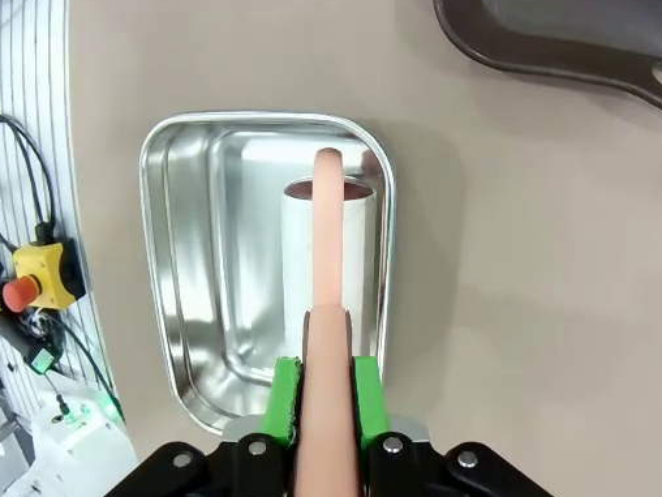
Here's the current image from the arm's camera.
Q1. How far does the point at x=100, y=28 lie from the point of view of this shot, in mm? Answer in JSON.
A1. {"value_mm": 270}

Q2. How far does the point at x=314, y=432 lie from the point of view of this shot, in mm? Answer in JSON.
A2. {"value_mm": 124}

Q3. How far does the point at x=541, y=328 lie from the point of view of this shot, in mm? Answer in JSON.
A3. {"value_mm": 240}

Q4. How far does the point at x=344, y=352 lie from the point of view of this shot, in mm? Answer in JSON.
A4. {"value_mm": 157}

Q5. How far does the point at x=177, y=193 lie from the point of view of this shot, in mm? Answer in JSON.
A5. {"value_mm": 248}

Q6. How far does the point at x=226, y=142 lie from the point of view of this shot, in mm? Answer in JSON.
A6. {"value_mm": 262}

